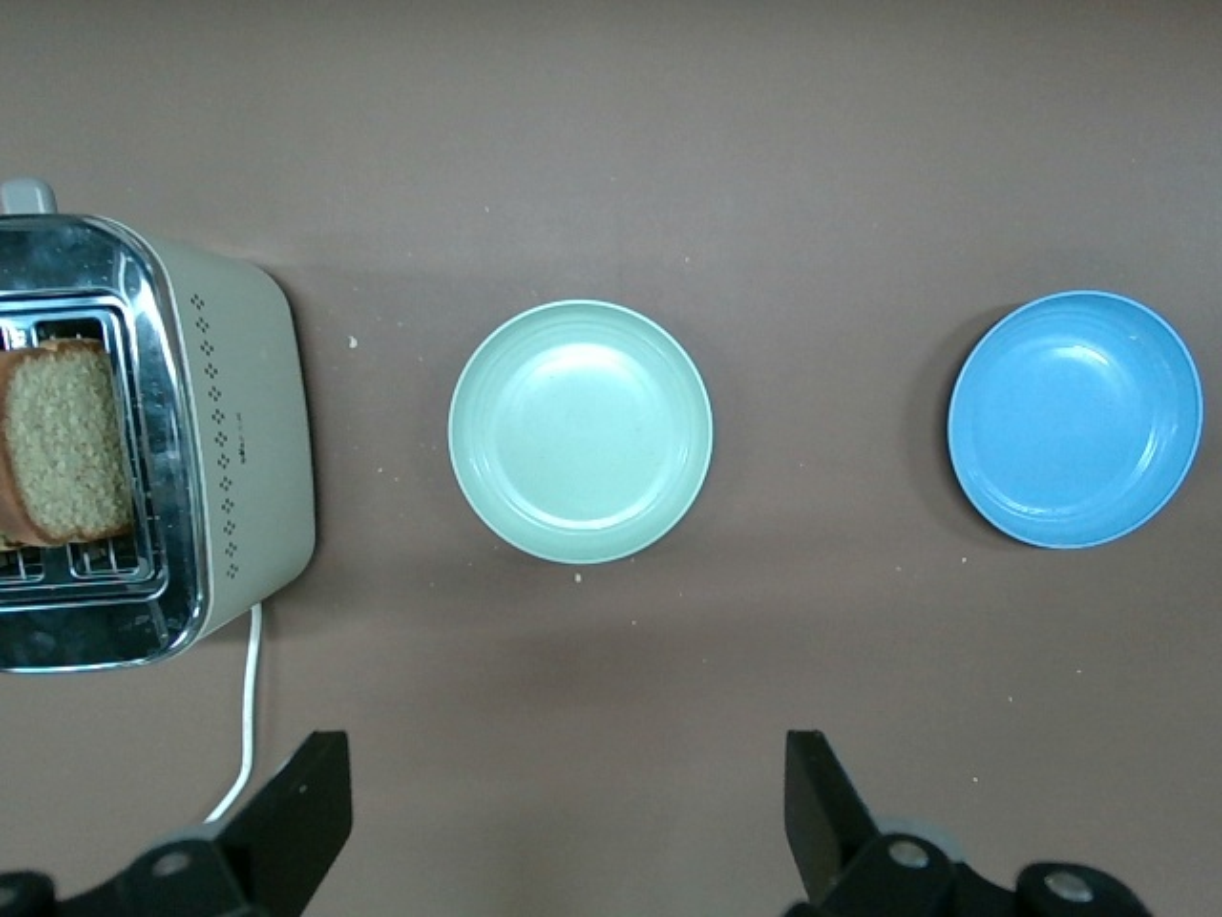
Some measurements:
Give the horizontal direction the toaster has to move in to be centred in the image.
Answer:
right
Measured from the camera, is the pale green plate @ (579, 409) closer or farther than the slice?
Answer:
farther
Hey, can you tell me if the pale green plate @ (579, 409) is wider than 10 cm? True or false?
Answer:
True.
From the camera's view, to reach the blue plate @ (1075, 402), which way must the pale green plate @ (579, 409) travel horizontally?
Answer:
right
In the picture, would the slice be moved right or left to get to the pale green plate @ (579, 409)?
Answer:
right
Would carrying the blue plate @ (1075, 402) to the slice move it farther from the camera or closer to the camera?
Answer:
closer
